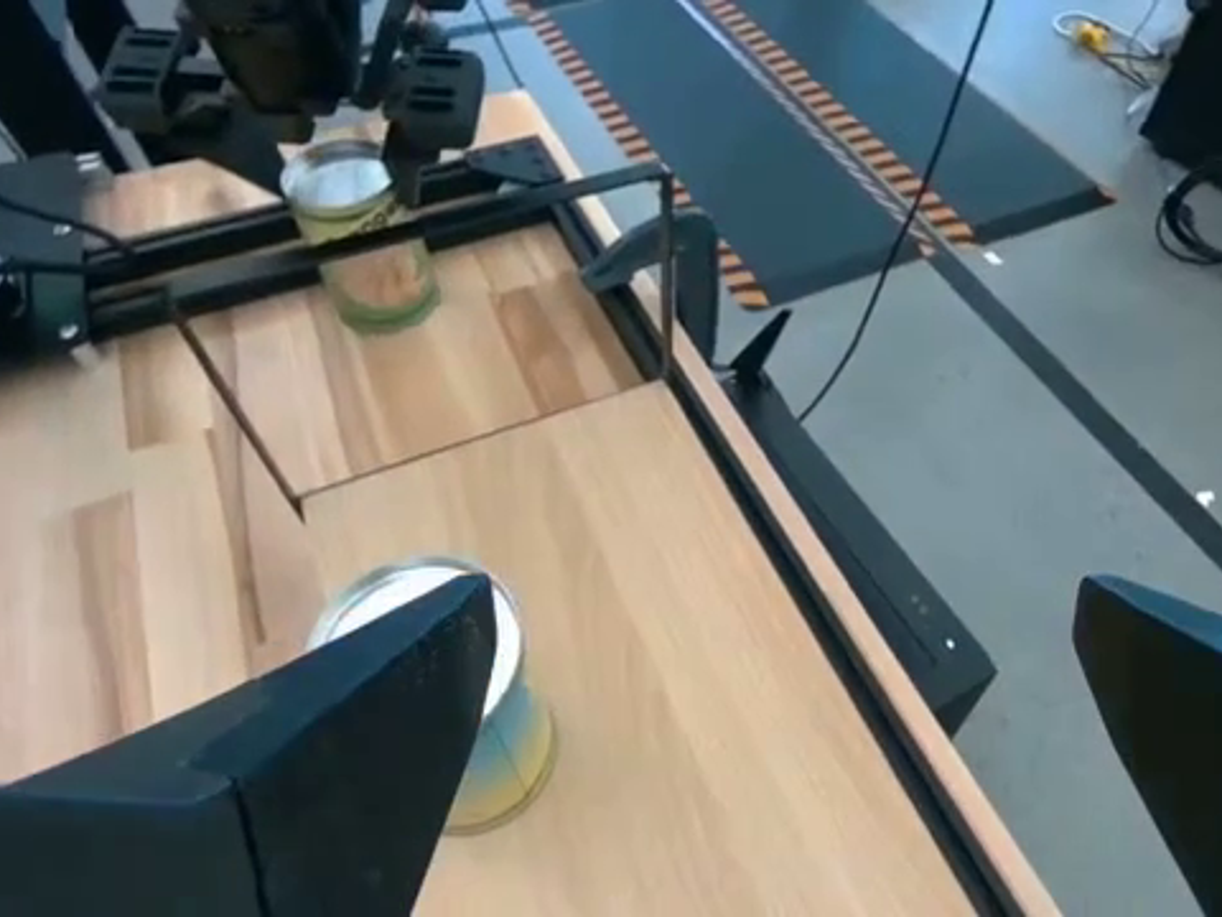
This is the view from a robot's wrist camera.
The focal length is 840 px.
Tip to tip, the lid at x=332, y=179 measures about 5.7 centimetres.
